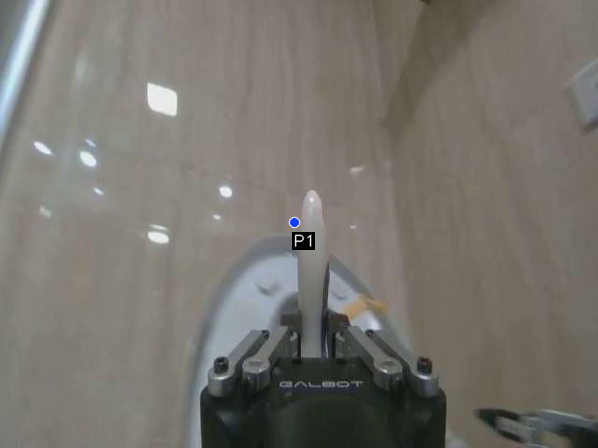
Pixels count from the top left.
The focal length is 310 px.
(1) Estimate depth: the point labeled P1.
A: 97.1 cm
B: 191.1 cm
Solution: A
